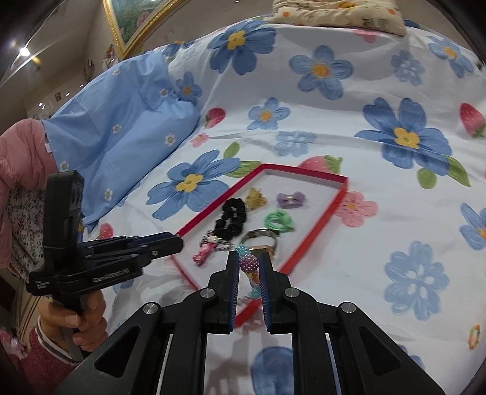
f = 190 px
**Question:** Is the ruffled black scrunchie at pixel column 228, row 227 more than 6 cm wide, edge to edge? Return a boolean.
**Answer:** false

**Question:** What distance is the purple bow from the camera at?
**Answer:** about 31.7 cm

